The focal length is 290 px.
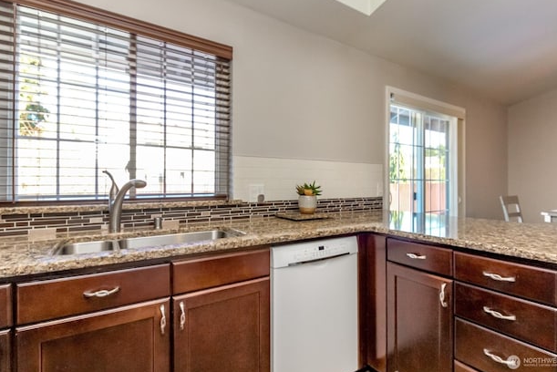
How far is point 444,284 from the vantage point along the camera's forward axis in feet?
4.15

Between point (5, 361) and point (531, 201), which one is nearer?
point (5, 361)

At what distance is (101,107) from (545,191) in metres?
5.46

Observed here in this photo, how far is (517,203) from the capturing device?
3.08 metres

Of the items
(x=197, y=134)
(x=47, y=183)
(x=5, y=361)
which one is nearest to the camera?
(x=5, y=361)

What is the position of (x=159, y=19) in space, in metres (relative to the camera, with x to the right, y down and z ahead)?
(-0.69, -0.98, 1.68)

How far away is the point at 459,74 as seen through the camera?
320cm

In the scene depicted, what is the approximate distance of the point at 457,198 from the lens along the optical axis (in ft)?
11.5

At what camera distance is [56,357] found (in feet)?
3.10

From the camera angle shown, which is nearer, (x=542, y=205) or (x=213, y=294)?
(x=213, y=294)

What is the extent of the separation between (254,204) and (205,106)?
28.7 inches

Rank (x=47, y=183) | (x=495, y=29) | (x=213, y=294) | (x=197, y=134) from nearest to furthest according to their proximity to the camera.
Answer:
(x=213, y=294) < (x=47, y=183) < (x=197, y=134) < (x=495, y=29)

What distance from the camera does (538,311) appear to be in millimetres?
1000

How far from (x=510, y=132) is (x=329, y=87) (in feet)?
12.1

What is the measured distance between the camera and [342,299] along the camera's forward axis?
1.55 meters

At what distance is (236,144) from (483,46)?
2.56 metres

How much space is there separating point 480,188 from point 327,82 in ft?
9.75

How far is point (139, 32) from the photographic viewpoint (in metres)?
1.61

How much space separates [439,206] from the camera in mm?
3480

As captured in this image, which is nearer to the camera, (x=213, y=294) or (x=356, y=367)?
(x=213, y=294)

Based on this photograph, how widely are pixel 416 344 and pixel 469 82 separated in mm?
3299

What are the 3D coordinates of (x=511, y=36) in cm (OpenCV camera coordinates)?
(208, -134, 251)

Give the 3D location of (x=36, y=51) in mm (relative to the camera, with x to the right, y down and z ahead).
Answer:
(-1161, -644, 1384)
